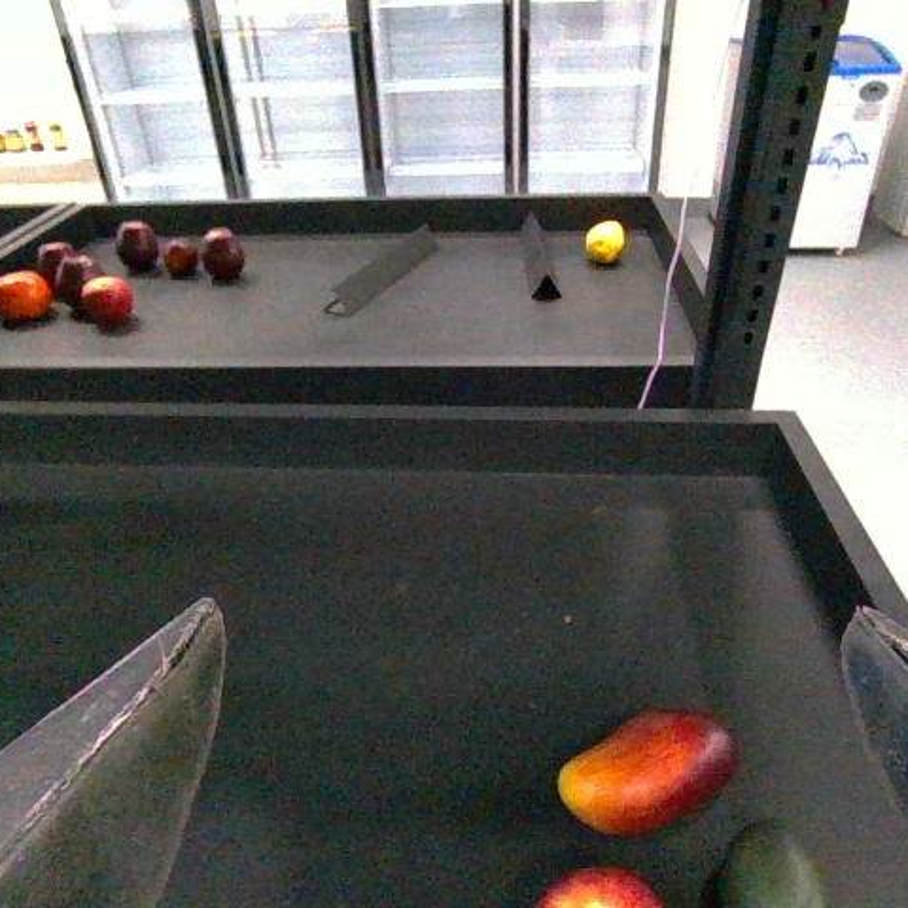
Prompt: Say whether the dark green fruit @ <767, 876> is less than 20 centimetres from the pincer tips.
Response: No

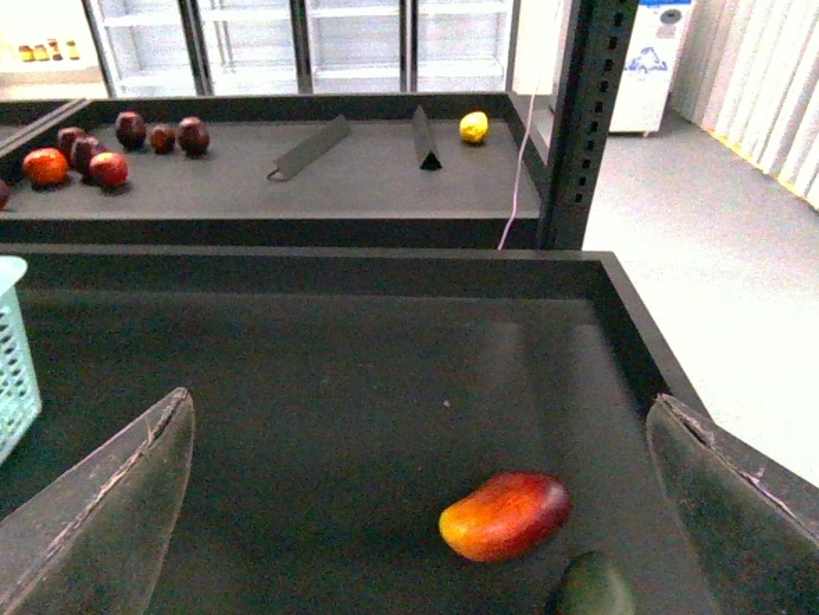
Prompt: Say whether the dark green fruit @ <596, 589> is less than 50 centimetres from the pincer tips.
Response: Yes

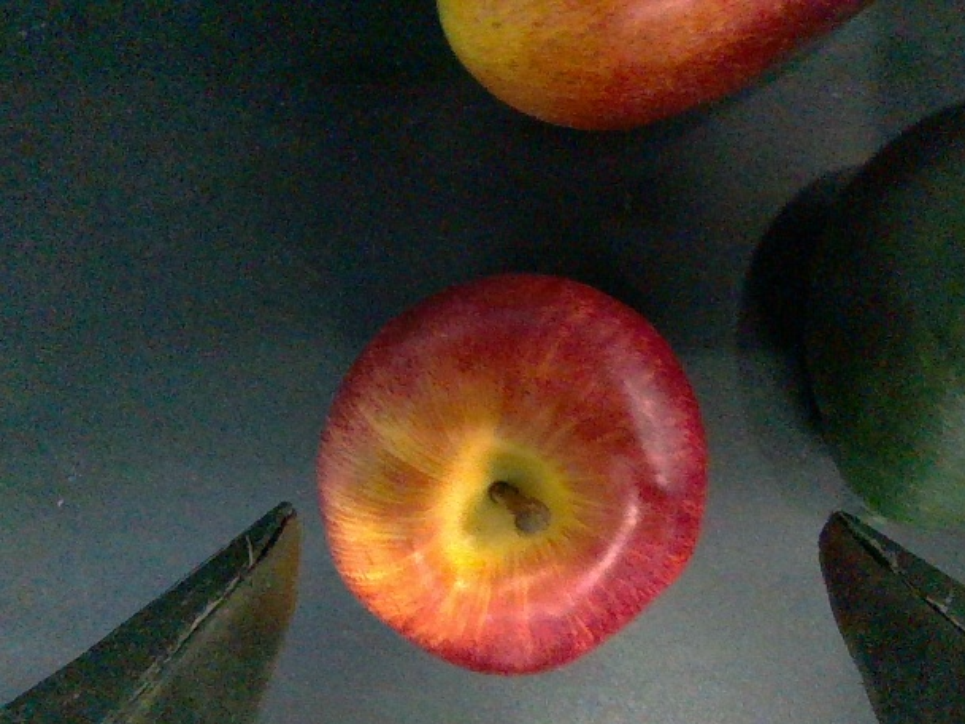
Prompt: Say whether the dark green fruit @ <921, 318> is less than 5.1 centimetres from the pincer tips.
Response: No

